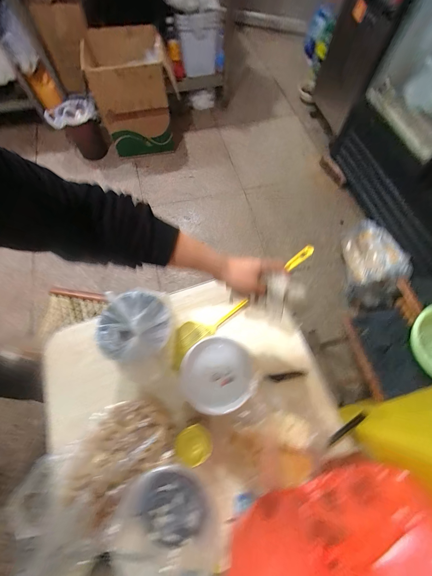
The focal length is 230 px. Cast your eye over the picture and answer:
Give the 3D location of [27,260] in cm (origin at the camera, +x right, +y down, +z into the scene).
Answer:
(-95.7, -13.9, 117.8)

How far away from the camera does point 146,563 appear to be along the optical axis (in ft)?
1.36

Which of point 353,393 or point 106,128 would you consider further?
point 106,128

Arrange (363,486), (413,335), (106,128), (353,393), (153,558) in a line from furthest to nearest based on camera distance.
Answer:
(106,128), (353,393), (413,335), (153,558), (363,486)

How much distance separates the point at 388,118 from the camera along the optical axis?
128.9 centimetres

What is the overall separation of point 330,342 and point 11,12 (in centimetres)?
215.8

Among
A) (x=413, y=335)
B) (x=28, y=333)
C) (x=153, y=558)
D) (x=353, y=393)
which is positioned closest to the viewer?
(x=153, y=558)

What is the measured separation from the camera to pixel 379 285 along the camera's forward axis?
3.390ft

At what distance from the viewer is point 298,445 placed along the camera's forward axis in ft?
1.41

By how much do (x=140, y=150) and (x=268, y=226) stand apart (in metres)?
0.95

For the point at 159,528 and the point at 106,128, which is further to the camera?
the point at 106,128

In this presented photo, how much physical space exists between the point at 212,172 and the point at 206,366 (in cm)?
134.2

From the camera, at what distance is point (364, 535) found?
0.949ft

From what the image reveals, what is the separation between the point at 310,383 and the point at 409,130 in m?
1.45

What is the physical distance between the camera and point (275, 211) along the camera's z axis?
140.3 cm

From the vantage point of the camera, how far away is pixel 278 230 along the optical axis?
4.390ft

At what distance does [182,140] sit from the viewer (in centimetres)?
159.6

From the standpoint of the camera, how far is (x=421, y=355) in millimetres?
719

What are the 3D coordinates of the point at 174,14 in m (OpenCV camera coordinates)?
(-0.243, -1.591, 1.350)

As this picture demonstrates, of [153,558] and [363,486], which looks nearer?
[363,486]

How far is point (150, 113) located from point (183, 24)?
2.139 ft

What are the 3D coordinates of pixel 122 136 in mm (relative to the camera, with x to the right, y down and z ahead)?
(-575, -927, 1421)

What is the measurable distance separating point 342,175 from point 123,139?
135.2 centimetres
